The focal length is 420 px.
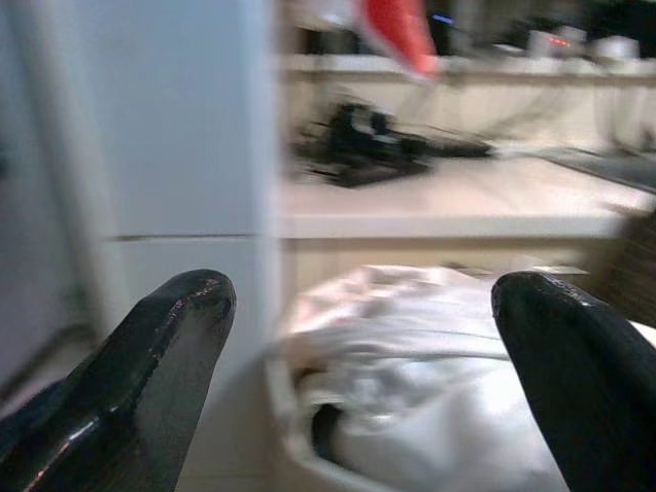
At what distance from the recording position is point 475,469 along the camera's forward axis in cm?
24.2

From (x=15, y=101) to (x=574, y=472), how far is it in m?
0.35

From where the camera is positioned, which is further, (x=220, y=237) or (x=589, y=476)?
(x=220, y=237)

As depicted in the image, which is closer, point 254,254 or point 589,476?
point 589,476

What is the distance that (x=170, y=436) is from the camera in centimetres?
7.0

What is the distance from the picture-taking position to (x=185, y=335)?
74mm

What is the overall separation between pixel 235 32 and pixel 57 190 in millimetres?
173

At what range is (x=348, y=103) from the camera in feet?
3.30

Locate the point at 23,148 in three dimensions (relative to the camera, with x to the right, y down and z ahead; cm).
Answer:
(-21.1, -6.7, 28.7)

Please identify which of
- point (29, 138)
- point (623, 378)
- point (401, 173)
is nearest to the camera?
point (623, 378)

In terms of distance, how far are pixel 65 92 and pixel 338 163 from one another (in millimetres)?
590

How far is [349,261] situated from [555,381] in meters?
0.57

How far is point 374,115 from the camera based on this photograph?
0.91 m

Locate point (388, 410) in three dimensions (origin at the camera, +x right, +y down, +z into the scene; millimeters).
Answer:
(41, 111, 280)

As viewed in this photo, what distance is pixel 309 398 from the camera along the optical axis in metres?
0.29

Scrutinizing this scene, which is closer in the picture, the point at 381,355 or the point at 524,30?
the point at 381,355

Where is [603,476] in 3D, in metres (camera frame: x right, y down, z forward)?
(0.044, 0.037, 0.065)

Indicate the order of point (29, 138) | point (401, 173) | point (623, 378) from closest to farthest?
point (623, 378)
point (29, 138)
point (401, 173)

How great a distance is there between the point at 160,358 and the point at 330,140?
33.39 inches

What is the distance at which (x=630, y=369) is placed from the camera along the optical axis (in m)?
0.06

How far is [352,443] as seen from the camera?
0.27 metres

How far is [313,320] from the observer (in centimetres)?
38.0

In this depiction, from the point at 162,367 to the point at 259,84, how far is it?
10.79 inches
